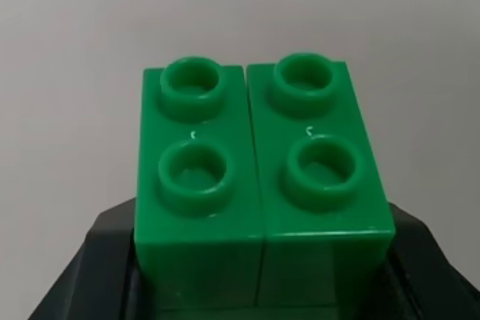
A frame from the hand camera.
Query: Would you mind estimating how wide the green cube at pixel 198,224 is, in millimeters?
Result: 16 mm
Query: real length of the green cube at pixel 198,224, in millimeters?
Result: 38 mm
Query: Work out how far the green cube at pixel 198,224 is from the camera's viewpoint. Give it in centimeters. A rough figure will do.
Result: 7 cm
